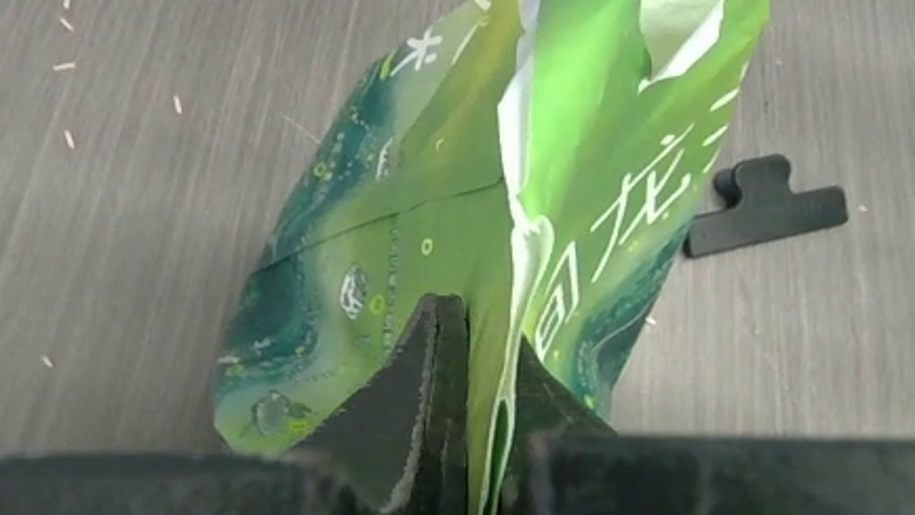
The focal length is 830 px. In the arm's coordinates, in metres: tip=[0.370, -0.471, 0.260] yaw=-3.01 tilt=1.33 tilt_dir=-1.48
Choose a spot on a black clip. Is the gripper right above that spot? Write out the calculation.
Black clip: at (766, 212)
Where the gripper would land: (380, 490)
Error right in the picture ≈ 0.197 m
Error up in the picture ≈ 0.143 m
Picture right, in the arm's axes = (cos(yaw), sin(yaw)) = (cos(-3.01), sin(-3.01)) = (-0.991, -0.131)
Picture up, in the arm's axes = (-sin(yaw), cos(yaw)) = (0.131, -0.991)
Move = error right × picture right + error up × picture up = 0.197 × (-0.991, -0.131) + 0.143 × (0.131, -0.991) = (-0.176, -0.168) m
New position = tip + move = (0.370, -0.471) + (-0.176, -0.168) = (0.194, -0.639) m
Distance to move = √((-0.176)² + (-0.168)²) = 0.243 m
Lined up (within 0.02 m)? 0.243 ≥ 0.02, so no
